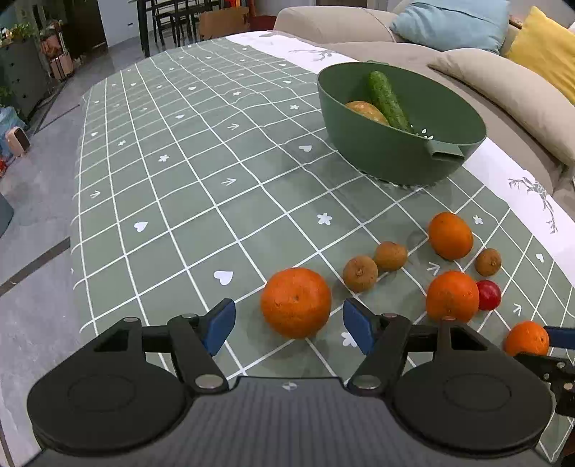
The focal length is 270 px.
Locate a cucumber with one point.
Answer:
[387, 99]

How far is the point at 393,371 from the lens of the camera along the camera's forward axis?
64 mm

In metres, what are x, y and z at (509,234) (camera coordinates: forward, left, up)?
(0.230, -0.251, 0.007)

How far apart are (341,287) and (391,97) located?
23.7cm

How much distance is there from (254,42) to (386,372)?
2.656 feet

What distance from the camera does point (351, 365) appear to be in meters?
0.17

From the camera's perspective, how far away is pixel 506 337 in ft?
0.55

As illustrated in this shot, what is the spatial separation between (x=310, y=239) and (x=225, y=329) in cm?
12.1

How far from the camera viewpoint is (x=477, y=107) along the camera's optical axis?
411 millimetres

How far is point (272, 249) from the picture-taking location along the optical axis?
219mm

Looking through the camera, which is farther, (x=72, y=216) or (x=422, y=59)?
(x=422, y=59)

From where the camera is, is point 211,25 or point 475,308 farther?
point 211,25

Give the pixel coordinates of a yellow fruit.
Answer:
(367, 111)

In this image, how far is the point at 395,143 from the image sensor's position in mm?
197

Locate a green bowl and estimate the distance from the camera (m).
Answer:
[388, 151], 0.209 m

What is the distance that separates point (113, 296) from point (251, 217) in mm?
144

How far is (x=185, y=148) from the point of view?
0.991 ft

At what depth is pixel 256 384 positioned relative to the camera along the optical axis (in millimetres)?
60

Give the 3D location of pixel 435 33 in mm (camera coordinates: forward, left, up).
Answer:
(641, -529, 750)

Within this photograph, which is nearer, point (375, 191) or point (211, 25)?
point (375, 191)
